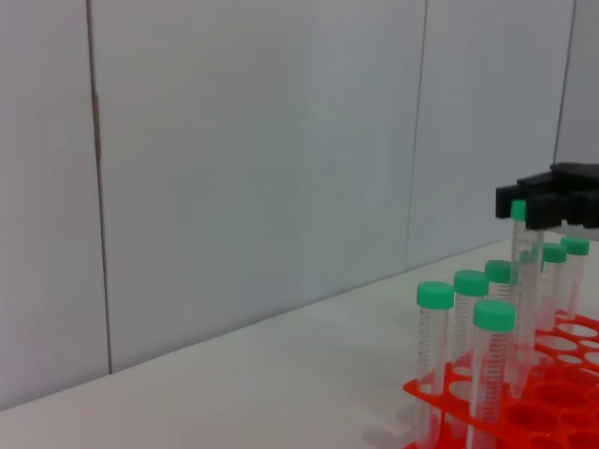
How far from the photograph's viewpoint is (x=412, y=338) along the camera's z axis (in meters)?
0.54

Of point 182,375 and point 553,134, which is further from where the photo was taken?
point 553,134

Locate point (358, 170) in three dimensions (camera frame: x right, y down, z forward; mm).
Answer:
(71, -61, 613)

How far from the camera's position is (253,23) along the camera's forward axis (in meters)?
0.48

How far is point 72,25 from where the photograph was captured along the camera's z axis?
1.283ft

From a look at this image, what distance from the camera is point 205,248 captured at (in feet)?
1.66

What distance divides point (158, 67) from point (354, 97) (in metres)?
0.22

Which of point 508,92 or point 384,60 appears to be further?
point 508,92

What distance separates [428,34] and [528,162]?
1.051 ft

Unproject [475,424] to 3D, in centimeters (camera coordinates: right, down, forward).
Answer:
(9.9, 10.7, 31.3)

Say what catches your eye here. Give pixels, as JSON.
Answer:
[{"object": "racked tubes", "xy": [468, 351]}]

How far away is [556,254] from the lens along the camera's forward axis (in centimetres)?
41.8

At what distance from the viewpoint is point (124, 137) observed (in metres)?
0.43

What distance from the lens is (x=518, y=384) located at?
34.2cm

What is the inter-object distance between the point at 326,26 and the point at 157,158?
20.9 centimetres

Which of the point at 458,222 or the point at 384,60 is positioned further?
the point at 458,222

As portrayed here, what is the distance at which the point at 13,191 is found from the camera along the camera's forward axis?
39.3 centimetres

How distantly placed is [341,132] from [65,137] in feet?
0.91
